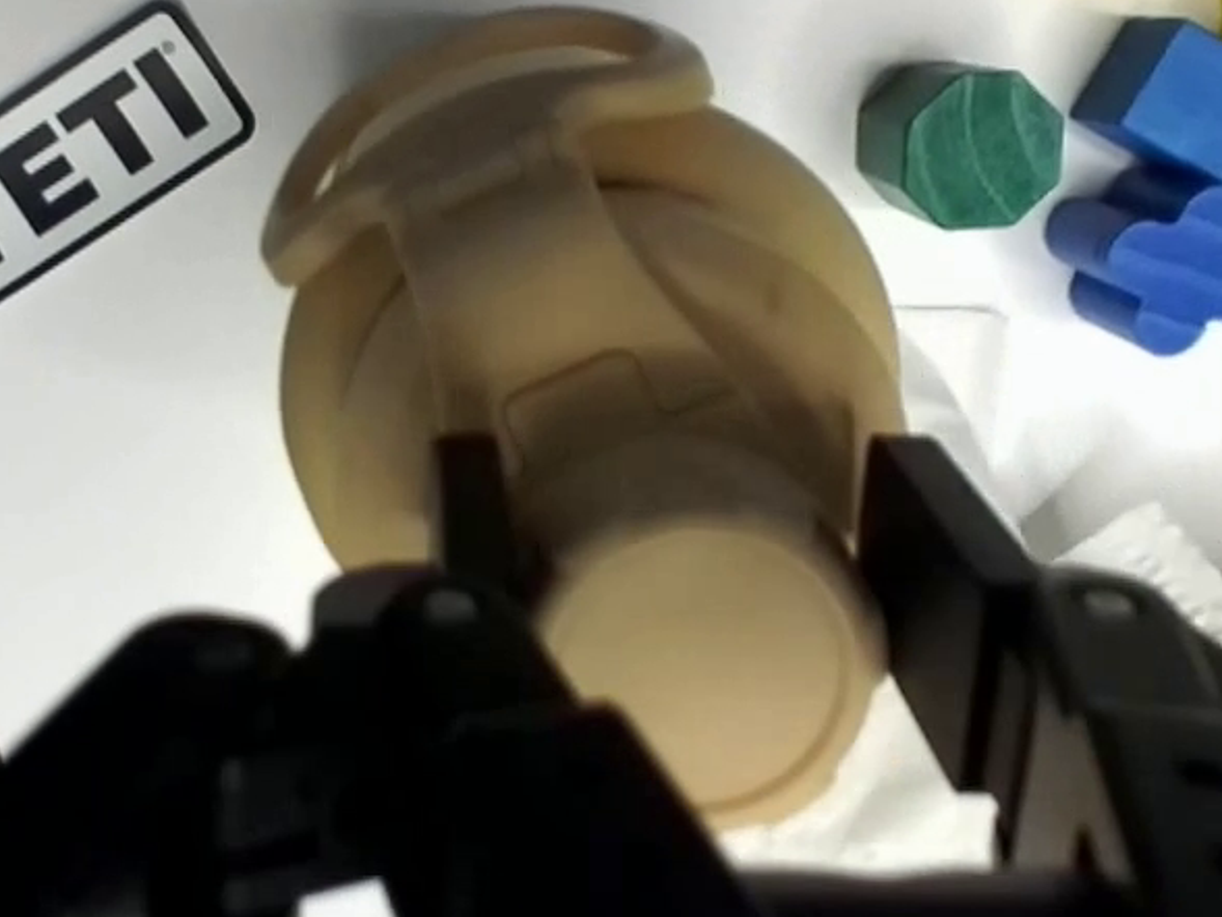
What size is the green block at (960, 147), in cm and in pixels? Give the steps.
Actual size ~ 4.8 cm
Edge pixels: (857, 133), (1059, 161)
Size in pixels = sqrt((1059 - 857)**2 + (161 - 133)**2) = 204 px
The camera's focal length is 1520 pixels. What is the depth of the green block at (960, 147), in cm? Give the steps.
Distance = focal length * actual size / size in pixels = 1520 * 4.8 / 204 = 35.8 cm
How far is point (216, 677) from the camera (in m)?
0.114
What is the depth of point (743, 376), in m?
0.175
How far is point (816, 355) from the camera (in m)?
0.179
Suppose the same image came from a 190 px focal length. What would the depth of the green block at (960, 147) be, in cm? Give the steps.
Distance = focal length * actual size / size in pixels = 190 * 4.8 / 204 = 4.5 cm
